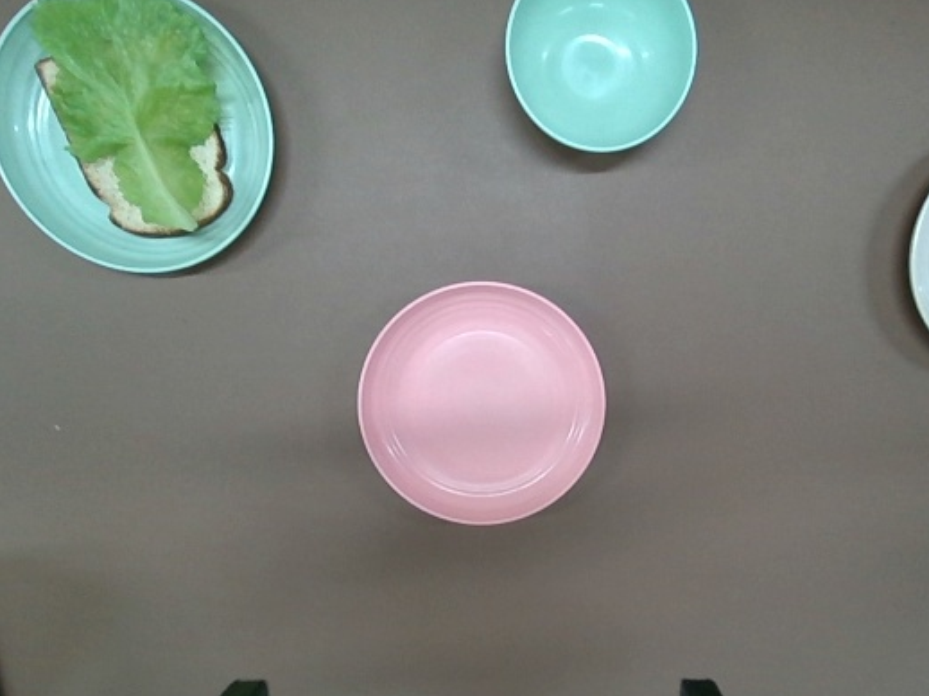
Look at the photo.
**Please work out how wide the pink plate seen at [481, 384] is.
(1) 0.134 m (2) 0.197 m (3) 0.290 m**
2

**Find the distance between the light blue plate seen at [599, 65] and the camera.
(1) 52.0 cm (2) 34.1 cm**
1

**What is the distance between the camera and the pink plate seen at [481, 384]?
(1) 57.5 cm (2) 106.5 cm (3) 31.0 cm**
1

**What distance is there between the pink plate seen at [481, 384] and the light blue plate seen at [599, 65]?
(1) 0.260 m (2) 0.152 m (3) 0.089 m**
1

